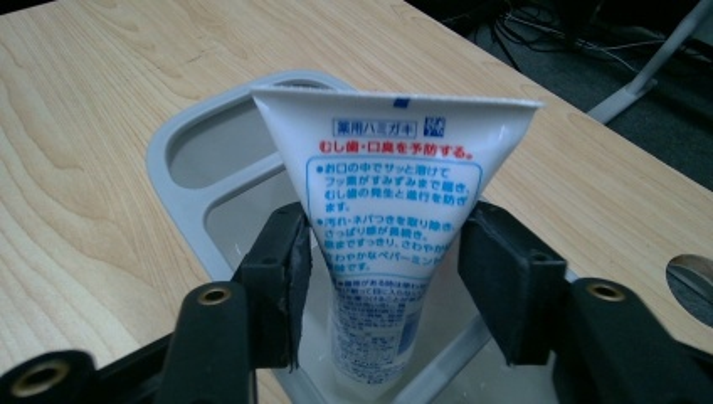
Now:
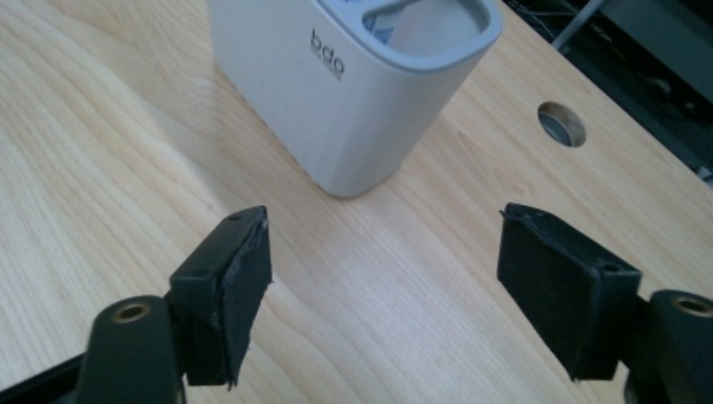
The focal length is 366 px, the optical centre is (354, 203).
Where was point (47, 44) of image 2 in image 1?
[58, 298]
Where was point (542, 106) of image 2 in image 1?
[671, 261]
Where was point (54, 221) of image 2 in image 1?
out of view
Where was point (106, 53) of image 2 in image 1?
[117, 296]
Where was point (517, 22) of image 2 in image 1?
[608, 138]
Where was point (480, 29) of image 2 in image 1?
hidden
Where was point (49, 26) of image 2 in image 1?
[64, 272]
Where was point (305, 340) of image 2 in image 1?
out of view
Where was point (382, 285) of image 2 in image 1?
out of view
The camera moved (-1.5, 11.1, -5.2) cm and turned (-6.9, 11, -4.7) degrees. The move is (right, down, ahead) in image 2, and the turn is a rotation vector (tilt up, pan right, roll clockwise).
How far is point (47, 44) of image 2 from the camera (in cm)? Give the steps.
Same point in image 1: (58, 298)
Lens distortion: small
Corrected for the turn = (58, 298) rotated by (6.9, -11, 4.7) degrees = (-79, 235)
Disparity in y = 235 - 44 = 191 px
Pixels from centre = 235 - 203 = 32 px
Depth = (focal length * move down - pixels from centre * move ahead) / disparity = (366 * 11.1 - 32 * (-5.2)) / 191 = (4062.6 - (-166.4)) / 191 = 4229 / 191 = 22.1 cm
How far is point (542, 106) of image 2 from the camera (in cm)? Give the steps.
Same point in image 1: (671, 261)
Lens distortion: small
Corrected for the turn = (671, 261) rotated by (6.9, -11, 4.7) degrees = (558, 231)
Disparity in y = 231 - 106 = 125 px
Pixels from centre = 231 - 203 = 28 px
Depth = (focal length * move down - pixels from centre * move ahead) / disparity = (366 * 11.1 - 28 * (-5.2)) / 125 = (4062.6 - (-145.6)) / 125 = 4208.2 / 125 = 33.7 cm
